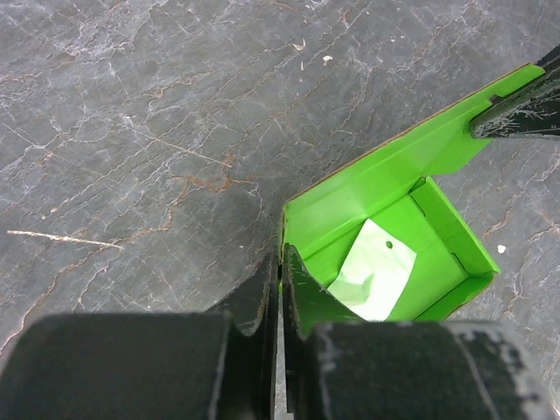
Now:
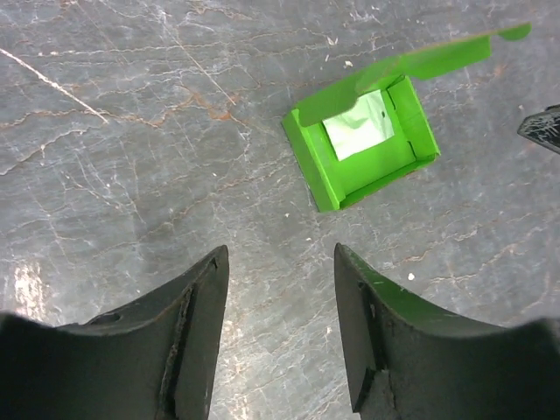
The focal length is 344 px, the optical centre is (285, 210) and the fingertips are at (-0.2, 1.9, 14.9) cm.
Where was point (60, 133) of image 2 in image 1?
[88, 279]
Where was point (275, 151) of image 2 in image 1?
[291, 191]
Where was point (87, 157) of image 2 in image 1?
[120, 289]
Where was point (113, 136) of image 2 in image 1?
[133, 259]
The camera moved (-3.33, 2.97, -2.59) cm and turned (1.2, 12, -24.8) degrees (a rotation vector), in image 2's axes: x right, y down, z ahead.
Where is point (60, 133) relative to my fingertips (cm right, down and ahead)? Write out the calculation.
Match in image 1: (88, 279)
Lens distortion: small
Corrected for the turn = (88, 279) rotated by (-1.2, -12, 24.8) degrees = (-36, 177)
Shift in x = -36 - 60 = -96 px
Pixels from centre = -36 - 285 = -321 px
Depth = (focal length * move right - pixels from centre * move ahead) / shift = (344 * (-3.33) - (-321) * (-2.59)) / (-96) = (-1145.52 - 831.39) / (-96) = -1976.91 / (-96) = 20.6 cm
Right of the camera ~ -13.6 cm
Down from the camera ~ -4.7 cm
Offset = (right, down, depth) - fingertips = (-13.6, -4.7, 20.6) - (-0.2, 1.9, 14.9) = (-13.4, -6.6, 5.7) cm
Is that point where the fingertips would close? no
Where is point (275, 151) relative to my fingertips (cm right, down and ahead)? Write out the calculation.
Match in image 1: (291, 191)
Lens distortion: small
Corrected for the turn = (291, 191) rotated by (-1.2, -12, 24.8) degrees = (227, 187)
Shift in x = 227 - 275 = -48 px
Pixels from centre = 227 - 285 = -58 px
Depth = (focal length * move right - pixels from centre * move ahead) / shift = (344 * (-3.33) - (-58) * (-2.59)) / (-48) = (-1145.52 - 150.22) / (-48) = -1295.74 / (-48) = 27.0 cm
Right of the camera = (x - centre x) * depth / focal length = (275 - 285) * 27.0 / 344 = -0.8 cm
Down from the camera = (y - centre y) * depth / focal length = (151 - 210) * 27.0 / 344 = -4.6 cm
Offset = (right, down, depth) - fingertips = (-0.8, -4.6, 27.0) - (-0.2, 1.9, 14.9) = (-0.6, -6.5, 12.1) cm
Is that point where the fingertips would close? no
